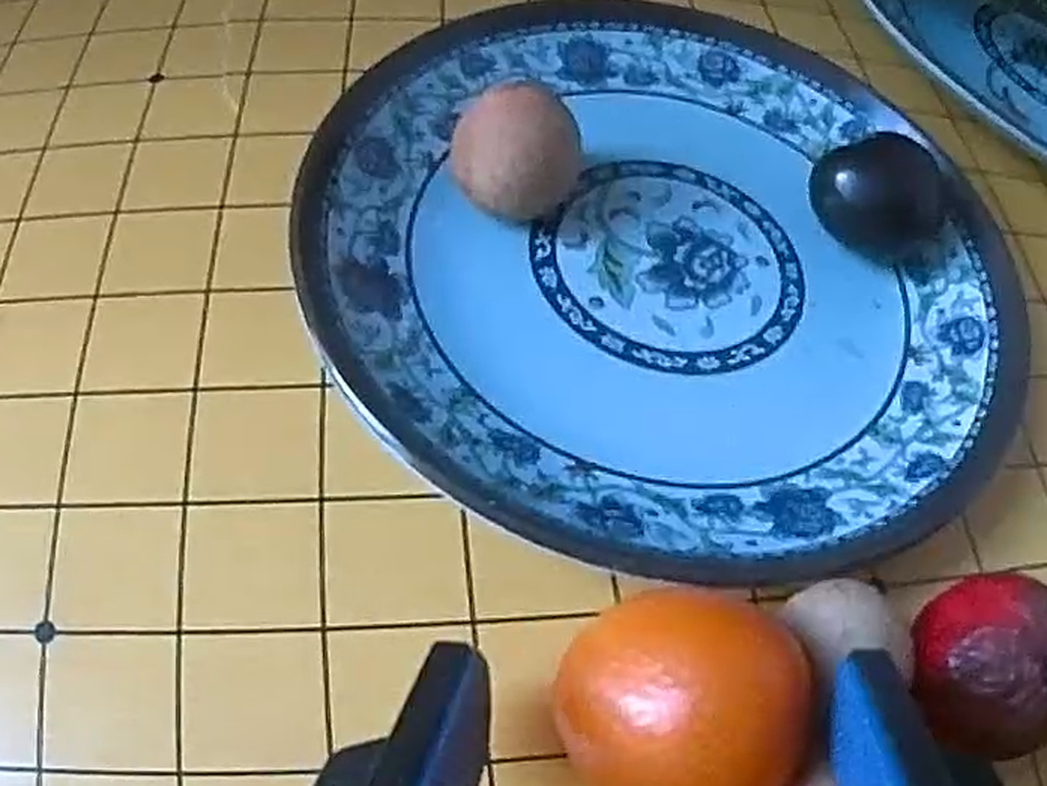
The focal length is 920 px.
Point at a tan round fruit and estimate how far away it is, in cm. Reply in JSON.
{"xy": [515, 149], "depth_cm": 16.3}
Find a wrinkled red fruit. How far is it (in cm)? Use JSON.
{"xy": [999, 665], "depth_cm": 12.7}
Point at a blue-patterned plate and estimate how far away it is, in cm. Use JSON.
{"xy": [449, 323], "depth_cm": 16.2}
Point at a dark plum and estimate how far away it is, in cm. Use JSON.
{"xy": [873, 188], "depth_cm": 18.0}
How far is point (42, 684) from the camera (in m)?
0.117
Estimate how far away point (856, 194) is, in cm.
18.1
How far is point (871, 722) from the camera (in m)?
0.101
